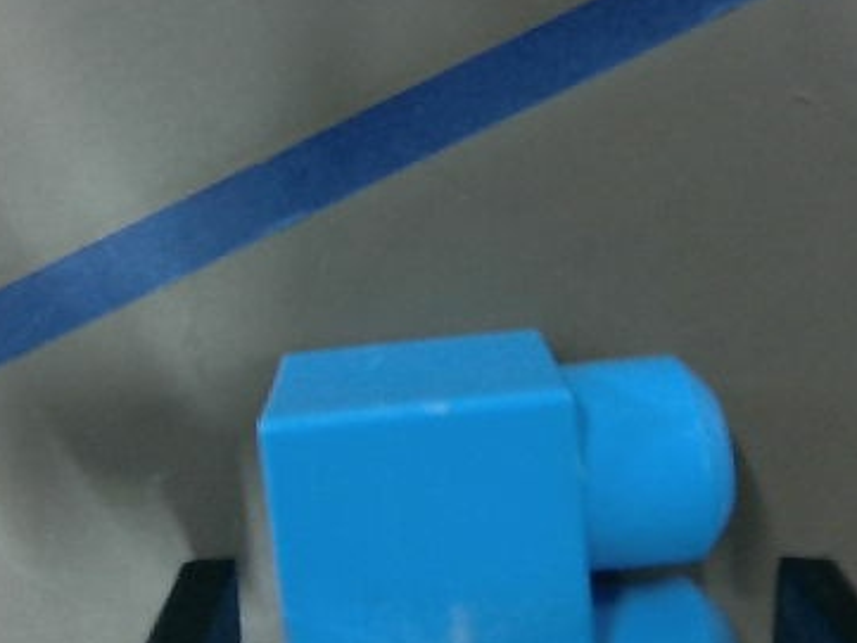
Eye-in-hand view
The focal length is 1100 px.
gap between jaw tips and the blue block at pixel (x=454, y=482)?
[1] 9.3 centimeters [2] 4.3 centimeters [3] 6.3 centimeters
2
